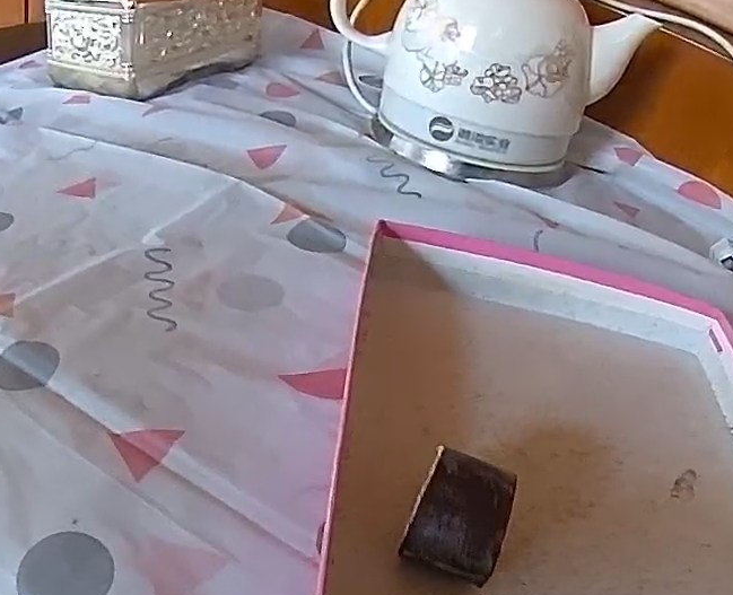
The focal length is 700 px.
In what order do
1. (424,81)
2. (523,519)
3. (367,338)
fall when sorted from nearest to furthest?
(523,519) → (367,338) → (424,81)

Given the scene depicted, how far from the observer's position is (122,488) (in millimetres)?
210

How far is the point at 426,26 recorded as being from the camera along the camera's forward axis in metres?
0.462

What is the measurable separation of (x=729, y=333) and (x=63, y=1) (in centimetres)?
55.3

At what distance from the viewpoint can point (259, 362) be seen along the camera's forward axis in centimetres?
27.9

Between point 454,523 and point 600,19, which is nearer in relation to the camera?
point 454,523

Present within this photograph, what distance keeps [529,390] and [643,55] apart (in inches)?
15.50

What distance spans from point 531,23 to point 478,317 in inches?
9.36

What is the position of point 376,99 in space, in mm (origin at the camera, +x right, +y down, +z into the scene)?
(9, -173, 585)

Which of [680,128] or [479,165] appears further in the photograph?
[680,128]

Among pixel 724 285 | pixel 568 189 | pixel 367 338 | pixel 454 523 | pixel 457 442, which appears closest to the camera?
pixel 454 523

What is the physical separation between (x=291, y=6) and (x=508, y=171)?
1.205ft

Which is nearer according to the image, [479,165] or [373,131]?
[479,165]

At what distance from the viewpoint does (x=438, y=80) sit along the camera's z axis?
1.528 ft

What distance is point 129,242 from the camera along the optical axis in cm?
34.7

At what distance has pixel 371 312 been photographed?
1.032 feet

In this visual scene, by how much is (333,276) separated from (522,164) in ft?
0.698

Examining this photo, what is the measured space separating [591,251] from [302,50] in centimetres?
41.6

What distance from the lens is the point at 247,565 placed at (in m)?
0.195

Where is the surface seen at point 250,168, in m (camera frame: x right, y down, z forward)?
(-0.074, -0.086, 0.446)

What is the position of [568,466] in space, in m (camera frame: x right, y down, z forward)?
(0.079, 0.063, 0.255)

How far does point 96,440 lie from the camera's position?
225 millimetres

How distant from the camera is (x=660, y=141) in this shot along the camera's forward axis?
559mm
